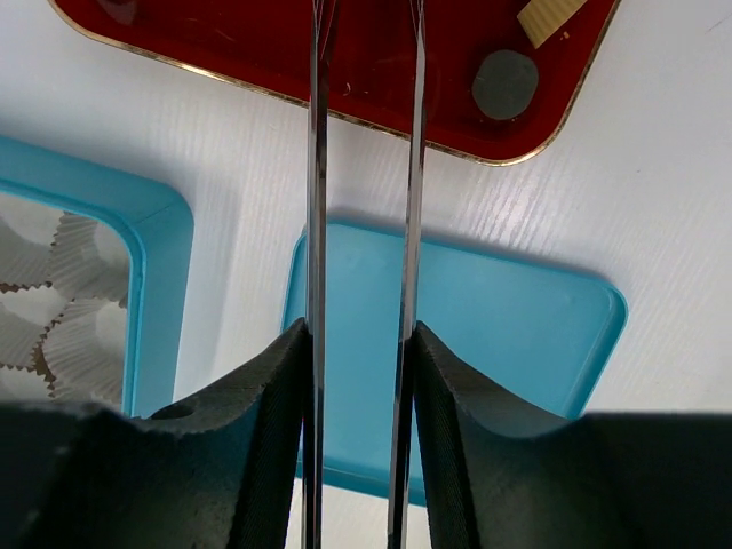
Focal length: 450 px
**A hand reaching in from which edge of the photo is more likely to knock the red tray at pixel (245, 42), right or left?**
Left.

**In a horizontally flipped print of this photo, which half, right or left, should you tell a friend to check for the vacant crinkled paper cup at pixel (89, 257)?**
Right.

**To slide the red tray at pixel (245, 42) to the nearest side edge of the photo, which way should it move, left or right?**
Left.

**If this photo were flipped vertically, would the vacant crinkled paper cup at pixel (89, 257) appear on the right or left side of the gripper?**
Left.

